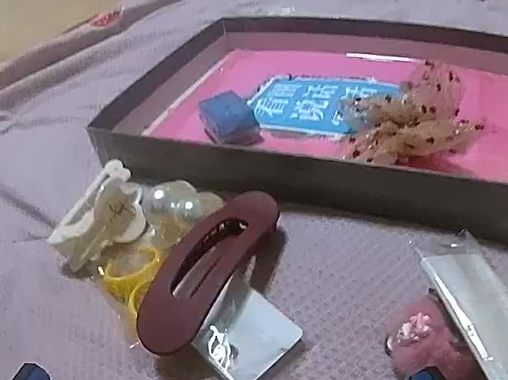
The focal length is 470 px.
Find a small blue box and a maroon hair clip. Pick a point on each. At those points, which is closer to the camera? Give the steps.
Small blue box: pixel (227, 117), depth: about 32.0 cm
Maroon hair clip: pixel (215, 251), depth: about 22.8 cm
Depths: 22.8 < 32.0
Closer to the camera: maroon hair clip
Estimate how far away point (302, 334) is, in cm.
21.6
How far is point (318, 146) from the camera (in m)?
0.315
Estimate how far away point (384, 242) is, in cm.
24.4
